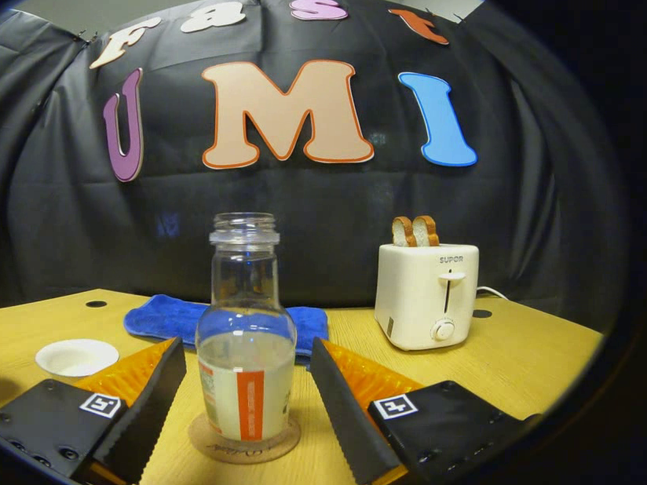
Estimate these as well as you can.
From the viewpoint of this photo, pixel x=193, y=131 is 469 millimeters away.
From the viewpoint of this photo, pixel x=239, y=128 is 471 millimeters away.
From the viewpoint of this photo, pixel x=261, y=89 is 465 millimeters away.
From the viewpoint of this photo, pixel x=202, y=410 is 168 millimeters away.
